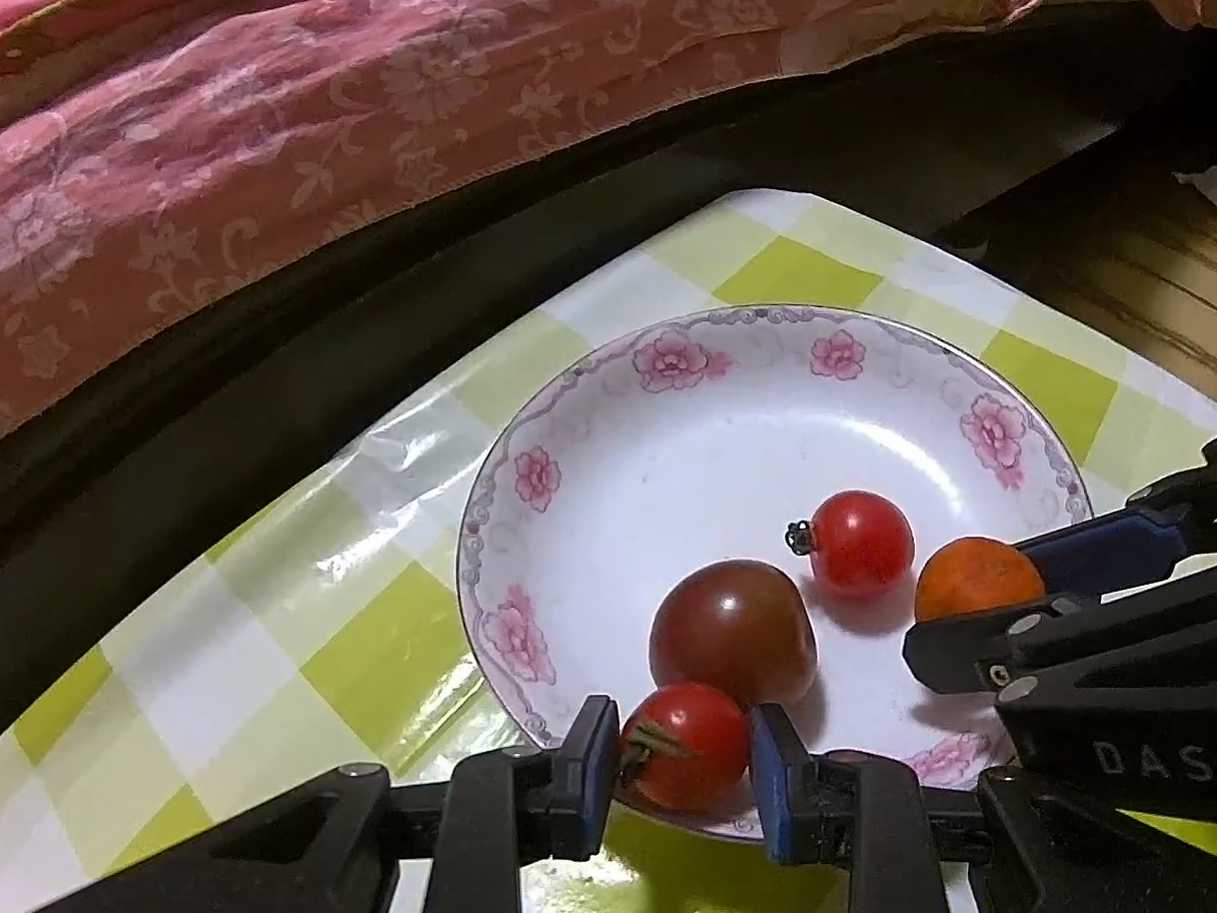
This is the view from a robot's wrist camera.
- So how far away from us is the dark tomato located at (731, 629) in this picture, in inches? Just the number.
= 6.7
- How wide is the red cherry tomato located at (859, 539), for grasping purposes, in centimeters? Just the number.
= 3.0
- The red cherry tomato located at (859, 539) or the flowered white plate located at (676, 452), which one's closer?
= red cherry tomato
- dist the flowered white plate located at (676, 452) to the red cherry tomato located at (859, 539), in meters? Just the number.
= 0.077
